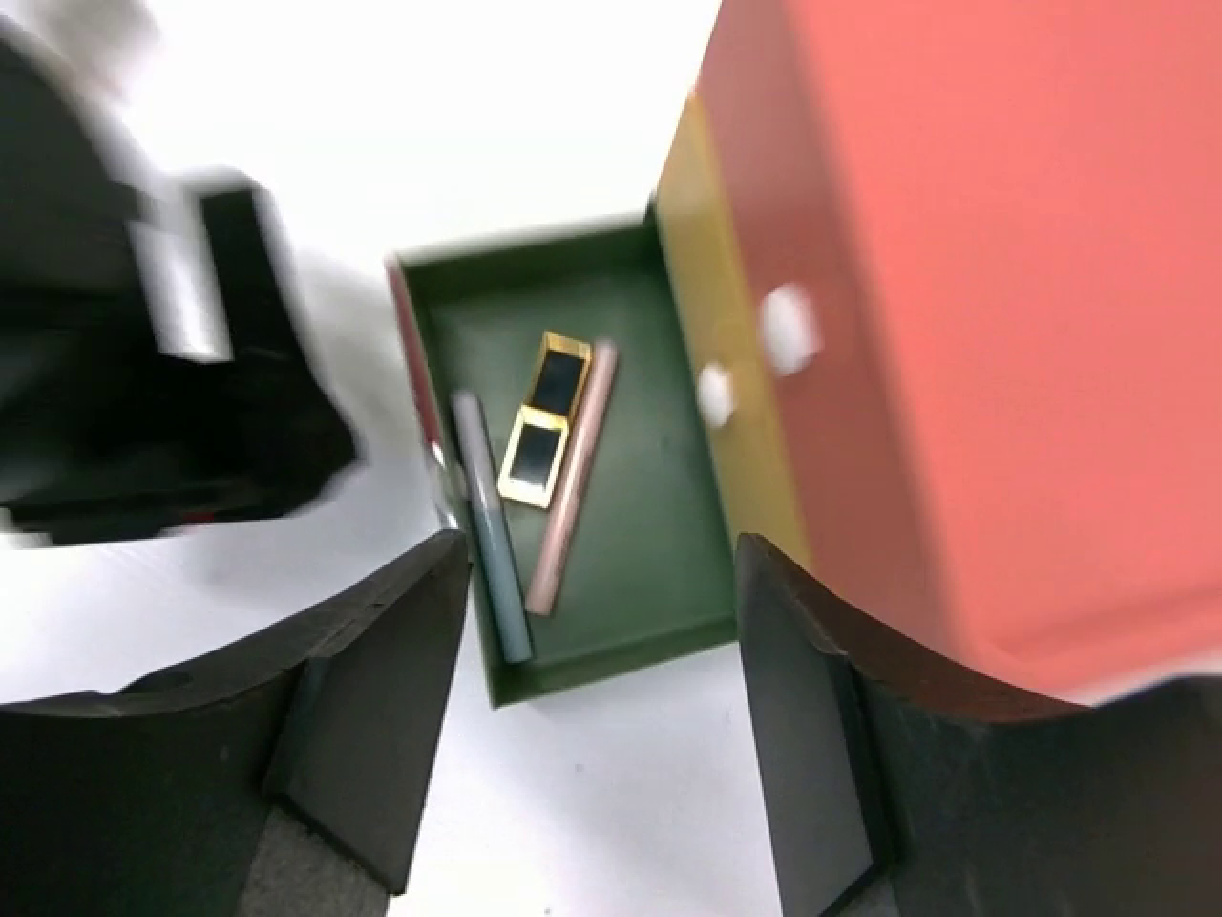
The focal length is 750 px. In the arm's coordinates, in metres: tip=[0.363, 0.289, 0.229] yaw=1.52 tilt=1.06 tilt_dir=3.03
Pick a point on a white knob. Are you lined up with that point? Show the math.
White knob: pixel (791, 335)
Where the gripper would land if it went straight down: (565, 573)
Gap right in the picture ≈ 0.048 m
Gap up in the picture ≈ 0.055 m
Picture right, in the arm's axes = (cos(yaw), sin(yaw)) = (cos(1.52), sin(1.52)) = (0.051, 0.999)
Picture up, in the arm's axes = (-sin(yaw), cos(yaw)) = (-0.999, 0.051)
Move = gap right × picture right + gap up × picture up = 0.048 × (0.051, 0.999) + 0.055 × (-0.999, 0.051) = (-0.052, 0.051) m
New position = tip + move = (0.363, 0.289) + (-0.052, 0.051) = (0.311, 0.340) m
Distance to move = √((-0.052)² + 0.051²) = 0.073 m
Lined up (within 0.02 m)? 0.073 ≥ 0.02, so no
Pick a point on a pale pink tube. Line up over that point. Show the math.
Pale pink tube: pixel (566, 505)
Where the gripper would land if it went straight down: (565, 573)
Gap right in the picture ≈ -0.001 m
Gap up in the picture ≈ 0.032 m
Picture right, in the arm's axes = (cos(yaw), sin(yaw)) = (cos(1.52), sin(1.52)) = (0.051, 0.999)
Picture up, in the arm's axes = (-sin(yaw), cos(yaw)) = (-0.999, 0.051)
Move = gap right × picture right + gap up × picture up = -0.001 × (0.051, 0.999) + 0.032 × (-0.999, 0.051) = (-0.032, 0.001) m
New position = tip + move = (0.363, 0.289) + (-0.032, 0.001) = (0.331, 0.290) m
Distance to move = √((-0.032)² + 0.001²) = 0.032 m
Lined up before moving (within 0.02 m)? 0.032 ≥ 0.02, so no
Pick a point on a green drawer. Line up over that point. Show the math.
Green drawer: pixel (646, 591)
Where the gripper would land if it went straight down: (565, 573)
Gap right in the picture ≈ 0.038 m
Gap up in the picture ≈ -0.008 m
Picture right, in the arm's axes = (cos(yaw), sin(yaw)) = (cos(1.52), sin(1.52)) = (0.051, 0.999)
Picture up, in the arm's axes = (-sin(yaw), cos(yaw)) = (-0.999, 0.051)
Move = gap right × picture right + gap up × picture up = 0.038 × (0.051, 0.999) + (-0.008) × (-0.999, 0.051) = (0.010, 0.038) m
New position = tip + move = (0.363, 0.289) + (0.010, 0.038) = (0.373, 0.327) m
Distance to move = √(0.010² + 0.038²) = 0.039 m
Lined up before moving (within 0.02 m)? 0.039 ≥ 0.02, so no
